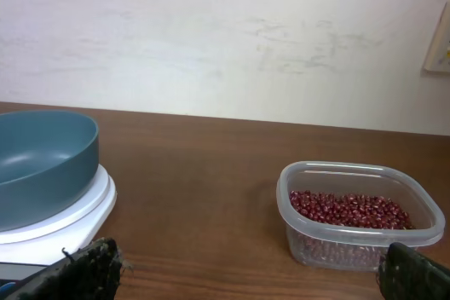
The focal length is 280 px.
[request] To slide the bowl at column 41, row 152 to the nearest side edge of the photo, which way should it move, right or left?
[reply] left
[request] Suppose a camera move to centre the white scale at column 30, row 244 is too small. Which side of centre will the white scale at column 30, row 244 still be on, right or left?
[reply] left
